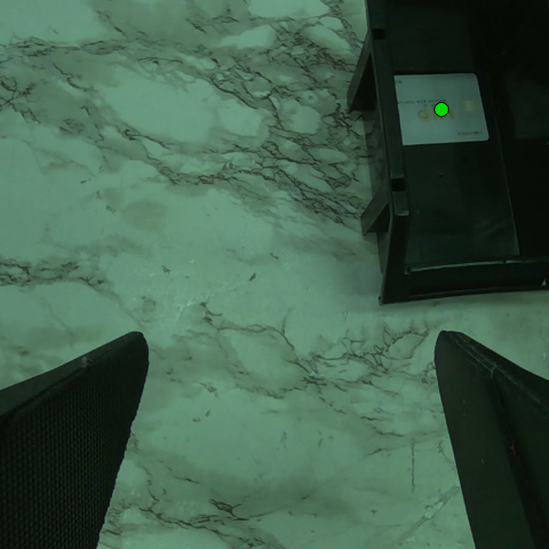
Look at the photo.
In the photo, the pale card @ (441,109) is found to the right of the gripper.
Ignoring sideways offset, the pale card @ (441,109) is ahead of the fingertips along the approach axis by 0.239 metres.
